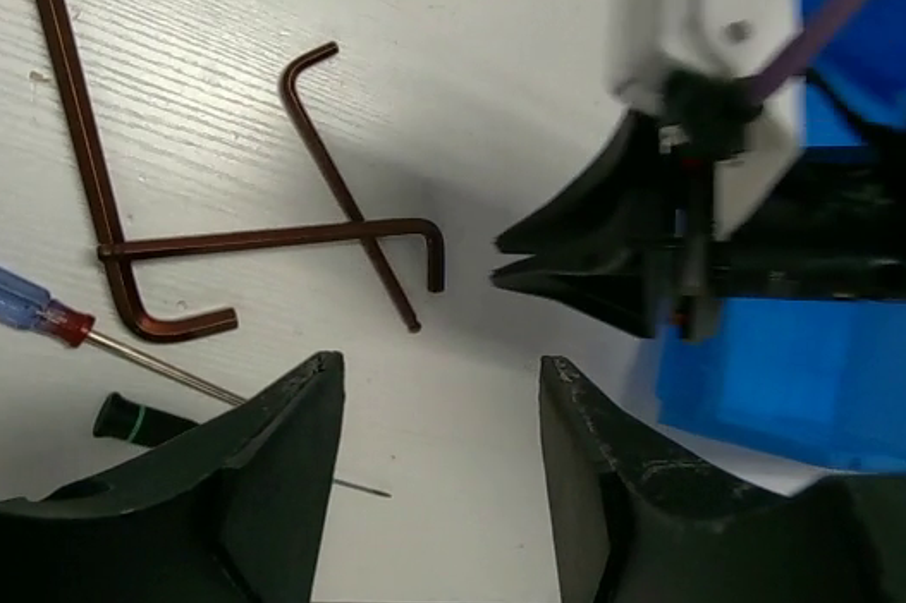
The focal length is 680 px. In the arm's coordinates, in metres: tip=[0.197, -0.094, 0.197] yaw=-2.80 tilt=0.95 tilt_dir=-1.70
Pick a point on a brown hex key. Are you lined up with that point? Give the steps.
Brown hex key: at (116, 251)
Going straight down, the gripper lands at: (234, 303)
Offset right in the picture ≈ -0.049 m
Offset up in the picture ≈ 0.025 m
Picture right, in the arm's axes = (cos(yaw), sin(yaw)) = (cos(-2.80), sin(-2.80)) = (-0.942, -0.335)
Picture up, in the arm's axes = (-sin(yaw), cos(yaw)) = (0.335, -0.942)
Move = offset right × picture right + offset up × picture up = -0.049 × (-0.942, -0.335) + 0.025 × (0.335, -0.942) = (0.055, -0.007) m
Goal = tip + move = (0.197, -0.094) + (0.055, -0.007) = (0.252, -0.101) m
Distance to move = √(0.055² + (-0.007)²) = 0.055 m
Lined up (within 0.02 m)? 0.055 ≥ 0.02, so no
